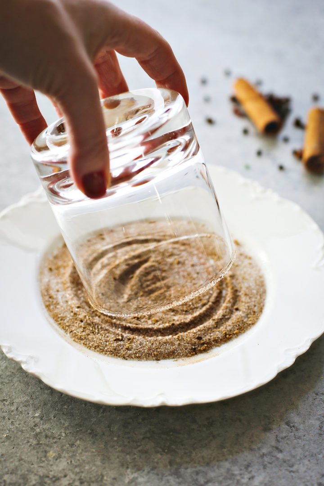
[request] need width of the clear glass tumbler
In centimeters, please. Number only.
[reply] 7.5
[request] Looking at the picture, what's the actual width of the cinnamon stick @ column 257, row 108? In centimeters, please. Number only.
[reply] 1.7
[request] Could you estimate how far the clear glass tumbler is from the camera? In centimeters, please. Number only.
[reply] 32.6
